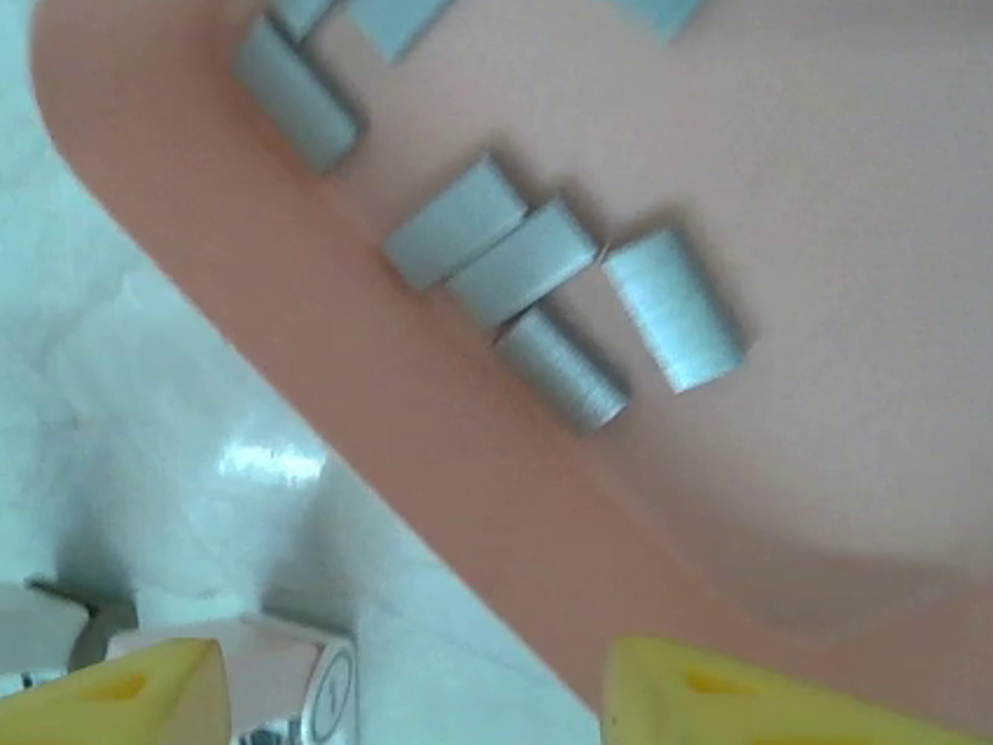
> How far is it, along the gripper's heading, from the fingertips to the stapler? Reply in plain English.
That'd be 7.4 cm.
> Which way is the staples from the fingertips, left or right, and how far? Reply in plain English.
It's 2.2 cm right.
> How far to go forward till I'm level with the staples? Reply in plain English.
8.8 cm.
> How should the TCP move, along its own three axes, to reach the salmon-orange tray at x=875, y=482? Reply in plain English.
In the end effector's frame, the offset from the fingertips to the salmon-orange tray at x=875, y=482 is 8.2 cm right, 2.0 cm down and 6.5 cm forward.
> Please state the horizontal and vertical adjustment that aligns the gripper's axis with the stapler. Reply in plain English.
2.3 cm left and 8.7 cm down in the end effector's frame.
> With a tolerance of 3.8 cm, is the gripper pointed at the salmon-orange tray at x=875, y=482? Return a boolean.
False
